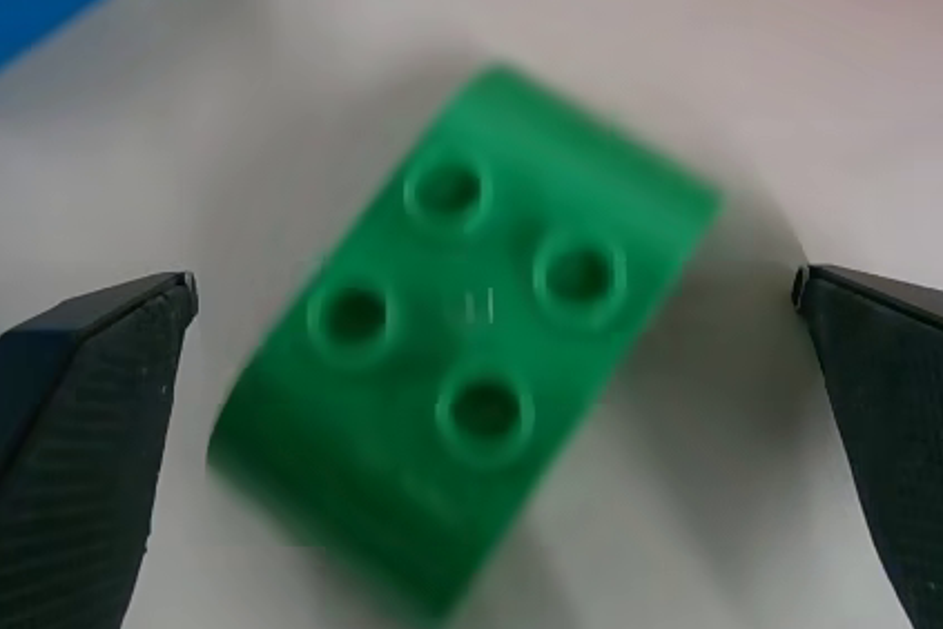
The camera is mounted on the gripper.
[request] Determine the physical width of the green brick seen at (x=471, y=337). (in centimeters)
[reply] 3.2cm
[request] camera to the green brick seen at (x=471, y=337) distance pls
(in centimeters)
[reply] 9.2cm
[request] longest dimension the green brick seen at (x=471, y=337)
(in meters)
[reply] 0.059m
